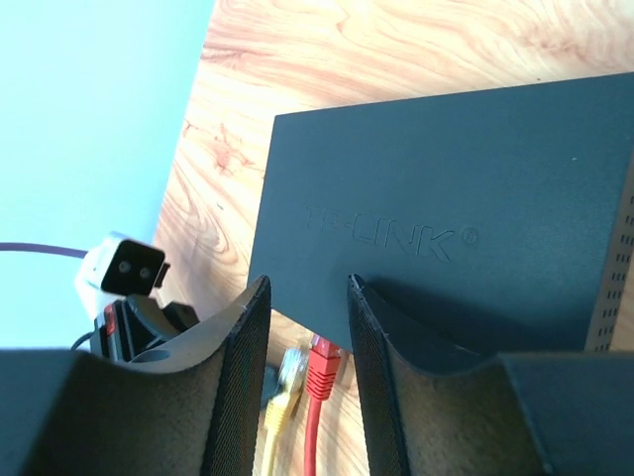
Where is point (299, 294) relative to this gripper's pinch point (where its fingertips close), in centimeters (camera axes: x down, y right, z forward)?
(0.6, -0.5, 2.7)

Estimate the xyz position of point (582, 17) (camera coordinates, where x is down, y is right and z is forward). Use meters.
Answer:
(-0.069, 0.086, 0.121)

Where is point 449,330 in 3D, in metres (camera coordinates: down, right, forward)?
(0.029, 0.042, 0.119)

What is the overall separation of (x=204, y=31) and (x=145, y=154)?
0.490 feet

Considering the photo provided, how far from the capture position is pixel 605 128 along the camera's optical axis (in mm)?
92

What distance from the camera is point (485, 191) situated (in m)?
0.11

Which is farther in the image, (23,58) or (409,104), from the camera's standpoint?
(23,58)

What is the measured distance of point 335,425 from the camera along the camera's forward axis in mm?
186

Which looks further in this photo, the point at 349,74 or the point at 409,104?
the point at 349,74

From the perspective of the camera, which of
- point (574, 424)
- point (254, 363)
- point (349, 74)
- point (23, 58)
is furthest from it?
point (23, 58)

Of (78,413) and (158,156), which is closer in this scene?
(78,413)

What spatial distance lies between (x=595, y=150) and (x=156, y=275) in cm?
28.4

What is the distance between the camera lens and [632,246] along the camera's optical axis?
101 mm

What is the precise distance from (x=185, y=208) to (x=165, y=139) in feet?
0.42

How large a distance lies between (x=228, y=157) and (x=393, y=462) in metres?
0.26

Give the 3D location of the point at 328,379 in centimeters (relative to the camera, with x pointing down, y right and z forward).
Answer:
(6.5, 0.7, 17.5)

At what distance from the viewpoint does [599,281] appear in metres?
0.09

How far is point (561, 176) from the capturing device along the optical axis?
3.87 inches

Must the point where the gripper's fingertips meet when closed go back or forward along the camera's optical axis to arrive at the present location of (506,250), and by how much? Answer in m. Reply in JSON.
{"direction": "back", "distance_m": 0.042}

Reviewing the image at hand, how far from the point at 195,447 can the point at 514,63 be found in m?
0.15

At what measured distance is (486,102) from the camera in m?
0.12

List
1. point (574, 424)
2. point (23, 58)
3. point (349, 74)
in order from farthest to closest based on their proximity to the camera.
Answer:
1. point (23, 58)
2. point (349, 74)
3. point (574, 424)

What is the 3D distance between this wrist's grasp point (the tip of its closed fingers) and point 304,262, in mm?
27

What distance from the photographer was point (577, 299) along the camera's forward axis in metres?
0.09

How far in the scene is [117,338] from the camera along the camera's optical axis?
0.23 metres

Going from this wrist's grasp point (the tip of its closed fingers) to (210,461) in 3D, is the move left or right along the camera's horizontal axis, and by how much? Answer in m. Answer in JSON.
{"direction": "left", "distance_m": 0.018}

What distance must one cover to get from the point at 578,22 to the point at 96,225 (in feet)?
1.52
